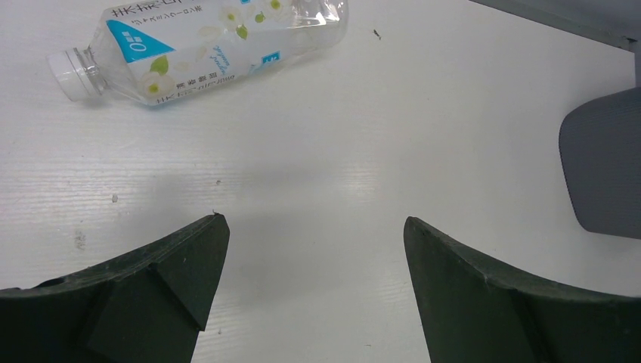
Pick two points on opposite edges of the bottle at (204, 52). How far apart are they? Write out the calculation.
True span: about 16.5 cm
Edges: (60, 52), (305, 52)
Apparent span = 305 - 60 = 245 px
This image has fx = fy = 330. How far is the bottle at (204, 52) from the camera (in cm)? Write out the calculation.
Depth = focal length * true span / apparent span = 330 * 16.5 / 245 = 22.2 cm
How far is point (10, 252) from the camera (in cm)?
21.5
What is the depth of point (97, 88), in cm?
20.8
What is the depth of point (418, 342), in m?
0.359
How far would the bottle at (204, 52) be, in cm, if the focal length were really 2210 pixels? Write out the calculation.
Depth = focal length * true span / apparent span = 2210 * 16.5 / 245 = 148.8 cm
